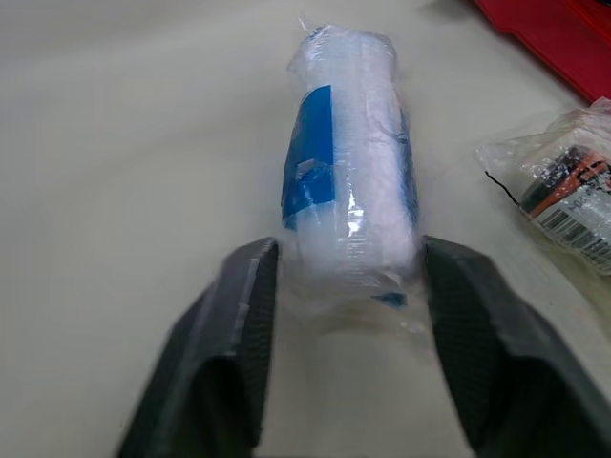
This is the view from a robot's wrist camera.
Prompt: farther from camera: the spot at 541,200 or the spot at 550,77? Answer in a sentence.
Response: Comparing the spot at 541,200 with the spot at 550,77, the object at greater depth is the spot at 550,77.

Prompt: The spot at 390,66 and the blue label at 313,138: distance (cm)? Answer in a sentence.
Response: The distance from the spot at 390,66 to the blue label at 313,138 is 4.4 cm.

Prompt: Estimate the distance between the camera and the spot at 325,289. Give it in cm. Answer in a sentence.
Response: The camera is separated from the spot at 325,289 by 9.1 cm.

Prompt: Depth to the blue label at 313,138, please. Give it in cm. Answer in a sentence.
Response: Seen from the camera, the blue label at 313,138 lies at a depth of 10.6 cm.

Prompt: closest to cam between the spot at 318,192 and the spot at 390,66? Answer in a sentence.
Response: The spot at 318,192 and the spot at 390,66 differ in depth, and the closer of them is the spot at 318,192.

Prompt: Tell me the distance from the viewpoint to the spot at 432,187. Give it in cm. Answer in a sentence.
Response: The distance from the camera to the spot at 432,187 is 12.3 cm.

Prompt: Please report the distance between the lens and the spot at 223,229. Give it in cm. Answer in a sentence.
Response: The image puts the spot at 223,229 at a depth of 10.8 cm.

